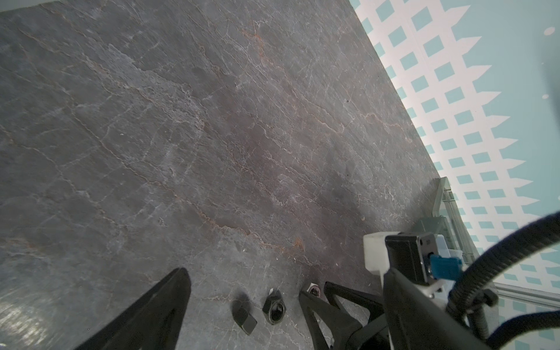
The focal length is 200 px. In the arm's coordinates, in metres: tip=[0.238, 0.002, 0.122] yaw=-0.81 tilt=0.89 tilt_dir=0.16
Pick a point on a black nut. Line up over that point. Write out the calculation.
Black nut: pixel (275, 306)
Spot straight below the gripper: (212, 251)
Offset right in the image ~ 0.066 m
Offset up in the image ~ -0.056 m
Image right, in the arm's axes = (cos(yaw), sin(yaw)) = (cos(-0.81), sin(-0.81)) = (0.689, -0.724)
Image up, in the arm's axes = (-sin(yaw), cos(yaw)) = (0.724, 0.689)
Move = offset right * image right + offset up * image up = 0.066 * (0.689, -0.724) + (-0.056) * (0.724, 0.689) = (0.005, -0.086) m
Target = tip + move = (0.238, 0.002) + (0.005, -0.086) = (0.243, -0.084) m
Distance to move = sqrt(0.005**2 + (-0.086)**2) = 0.086 m
Lined up already (within 0.02 m)? 0.086 >= 0.02, so no
